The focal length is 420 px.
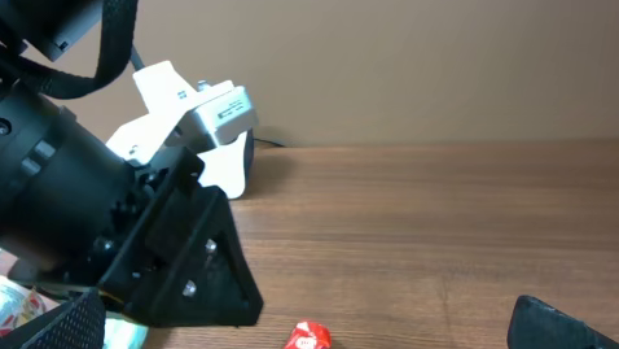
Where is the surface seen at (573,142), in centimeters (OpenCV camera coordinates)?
(37.0, -4.6, 58.7)

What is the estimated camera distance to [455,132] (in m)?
0.611

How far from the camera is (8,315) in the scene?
0.289m

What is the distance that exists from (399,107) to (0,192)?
0.526m

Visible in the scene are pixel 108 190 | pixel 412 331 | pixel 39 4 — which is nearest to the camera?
pixel 39 4

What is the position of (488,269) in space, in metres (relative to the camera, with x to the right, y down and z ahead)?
(0.159, 0.083, 0.374)

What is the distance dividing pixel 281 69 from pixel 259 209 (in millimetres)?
216

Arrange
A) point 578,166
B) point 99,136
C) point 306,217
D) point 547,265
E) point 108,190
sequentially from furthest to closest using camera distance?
1. point 99,136
2. point 578,166
3. point 306,217
4. point 547,265
5. point 108,190

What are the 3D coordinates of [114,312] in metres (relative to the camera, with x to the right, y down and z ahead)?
(-0.072, 0.051, 0.156)

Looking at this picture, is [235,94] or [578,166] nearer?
[235,94]

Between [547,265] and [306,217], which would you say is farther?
[306,217]

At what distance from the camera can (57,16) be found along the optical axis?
0.471 feet

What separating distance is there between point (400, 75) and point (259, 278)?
13.63 inches

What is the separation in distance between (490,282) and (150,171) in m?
0.304

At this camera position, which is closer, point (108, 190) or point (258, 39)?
point (108, 190)

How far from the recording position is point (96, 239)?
0.515 feet

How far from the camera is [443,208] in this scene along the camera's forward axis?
465mm

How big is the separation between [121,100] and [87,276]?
55.7 cm

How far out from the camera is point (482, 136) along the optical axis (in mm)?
608

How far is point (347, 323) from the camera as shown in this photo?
0.331m

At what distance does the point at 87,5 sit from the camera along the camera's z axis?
0.495ft

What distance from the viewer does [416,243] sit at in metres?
0.415

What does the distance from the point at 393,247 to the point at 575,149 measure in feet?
1.102
